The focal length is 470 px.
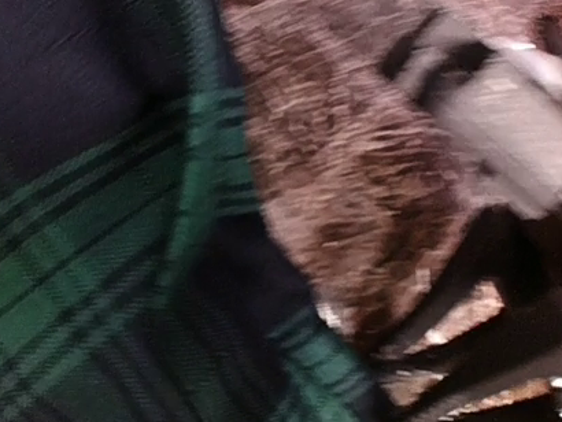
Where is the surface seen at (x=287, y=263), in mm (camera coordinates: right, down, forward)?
(2, 16, 142)

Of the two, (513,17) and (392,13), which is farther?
(513,17)

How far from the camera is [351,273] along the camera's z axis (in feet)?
0.566

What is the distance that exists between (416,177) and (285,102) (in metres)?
0.063

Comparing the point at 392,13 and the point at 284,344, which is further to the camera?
the point at 392,13

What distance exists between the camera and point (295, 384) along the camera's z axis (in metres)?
0.139

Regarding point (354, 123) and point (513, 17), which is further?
point (513, 17)

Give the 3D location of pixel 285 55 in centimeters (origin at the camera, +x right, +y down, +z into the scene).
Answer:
(0.1, -5.3, 15.4)

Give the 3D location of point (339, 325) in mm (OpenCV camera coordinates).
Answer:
(22, 43, 172)

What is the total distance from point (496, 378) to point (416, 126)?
0.103 m

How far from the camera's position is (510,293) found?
0.161 meters

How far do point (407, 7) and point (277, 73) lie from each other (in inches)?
2.67

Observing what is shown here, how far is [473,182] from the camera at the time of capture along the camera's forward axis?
0.649 feet

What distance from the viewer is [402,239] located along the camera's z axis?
0.182m

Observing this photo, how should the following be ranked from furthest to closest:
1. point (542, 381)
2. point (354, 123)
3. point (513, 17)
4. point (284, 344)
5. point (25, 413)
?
point (513, 17) > point (354, 123) > point (284, 344) > point (542, 381) > point (25, 413)

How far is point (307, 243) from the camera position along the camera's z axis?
164mm

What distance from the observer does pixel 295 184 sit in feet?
0.524

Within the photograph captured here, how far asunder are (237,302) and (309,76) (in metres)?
0.081

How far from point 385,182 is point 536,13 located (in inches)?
5.61

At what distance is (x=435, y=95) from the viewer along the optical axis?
0.090 meters

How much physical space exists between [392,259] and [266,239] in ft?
0.212

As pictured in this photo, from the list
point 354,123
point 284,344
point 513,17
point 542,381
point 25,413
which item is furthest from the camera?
point 513,17

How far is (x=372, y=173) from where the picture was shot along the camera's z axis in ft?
0.567
